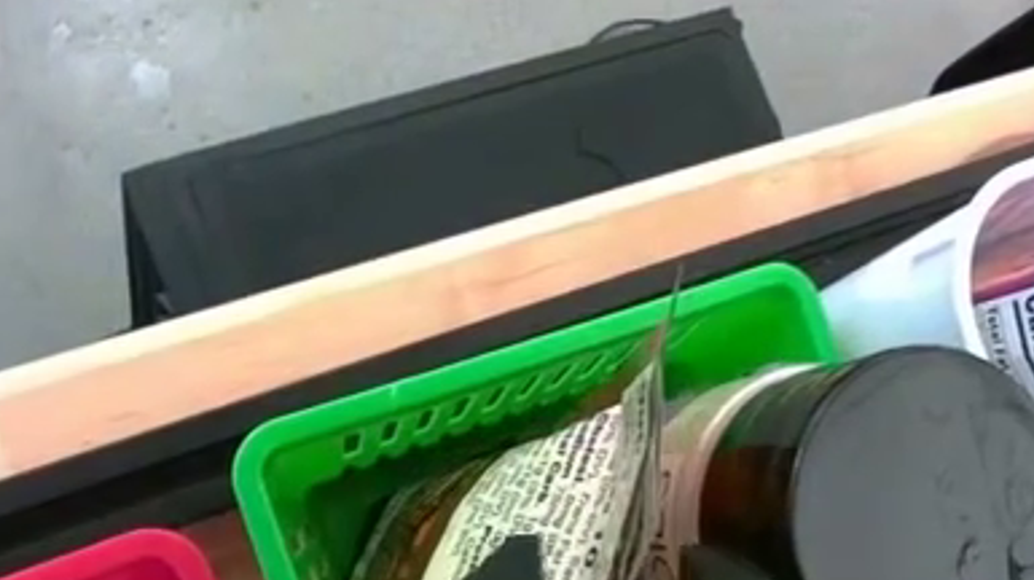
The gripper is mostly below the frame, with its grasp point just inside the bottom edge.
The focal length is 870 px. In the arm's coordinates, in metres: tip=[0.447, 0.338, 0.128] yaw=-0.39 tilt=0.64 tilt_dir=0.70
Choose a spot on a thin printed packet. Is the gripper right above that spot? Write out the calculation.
Thin printed packet: at (568, 538)
Spot straight below the gripper: (614, 576)
Error right in the picture ≈ -0.007 m
Error up in the picture ≈ 0.005 m
Picture right, in the arm's axes = (cos(yaw), sin(yaw)) = (cos(-0.39), sin(-0.39)) = (0.925, -0.380)
Picture up, in the arm's axes = (-sin(yaw), cos(yaw)) = (0.380, 0.925)
Move = error right × picture right + error up × picture up = -0.007 × (0.925, -0.380) + 0.005 × (0.380, 0.925) = (-0.005, 0.007) m
Target = tip + move = (0.447, 0.338) + (-0.005, 0.007) = (0.442, 0.345) m
Length of the move = √((-0.005)² + 0.007²) = 0.009 m
Lined up (within 0.02 m)? 0.009 < 0.02, so yes
